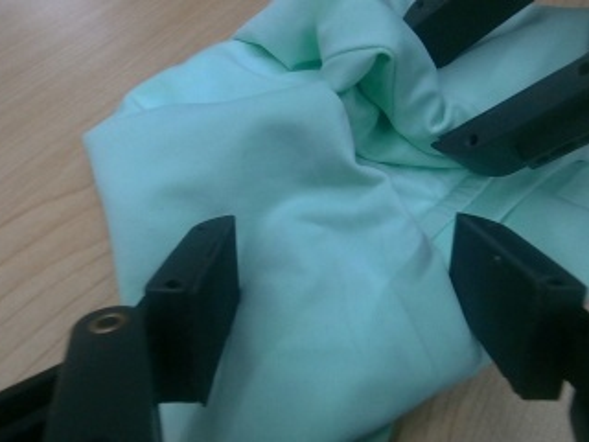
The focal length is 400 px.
far object the point at column 437, row 376 vs the point at column 28, row 332 ... The point at column 28, row 332.
straight-line distance the point at column 457, row 175 to the point at column 192, row 290 ... 8 cm.
estimated 3D distance, the point at column 201, row 161 to the point at column 28, row 332 ... 8 cm.
